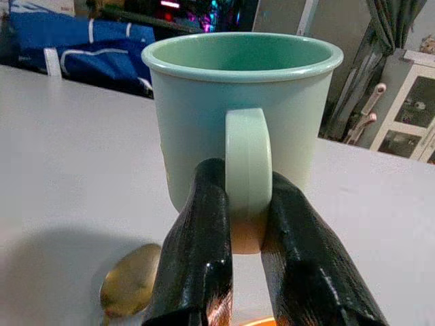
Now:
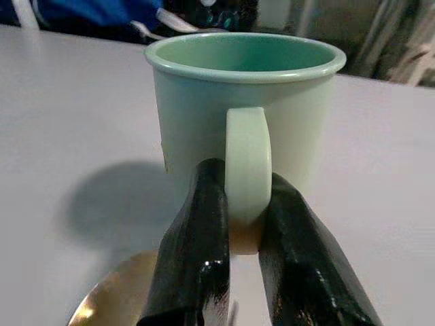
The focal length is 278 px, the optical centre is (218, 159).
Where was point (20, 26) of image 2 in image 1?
[46, 75]
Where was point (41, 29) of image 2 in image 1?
[63, 78]
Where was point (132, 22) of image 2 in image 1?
[138, 78]
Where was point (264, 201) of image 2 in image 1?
moved
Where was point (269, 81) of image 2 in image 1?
moved
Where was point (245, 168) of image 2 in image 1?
moved
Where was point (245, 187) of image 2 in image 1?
moved
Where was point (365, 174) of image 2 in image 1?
hidden
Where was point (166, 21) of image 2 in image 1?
hidden
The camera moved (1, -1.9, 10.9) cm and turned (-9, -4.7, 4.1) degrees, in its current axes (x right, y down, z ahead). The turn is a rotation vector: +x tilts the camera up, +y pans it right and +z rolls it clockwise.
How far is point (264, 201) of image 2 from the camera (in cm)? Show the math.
In image 1: it moved, so can't triangulate
Depth by eye ~ 7.1 cm
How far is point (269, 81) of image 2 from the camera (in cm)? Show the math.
In image 1: it moved, so can't triangulate
Depth by eye ~ 9.4 cm
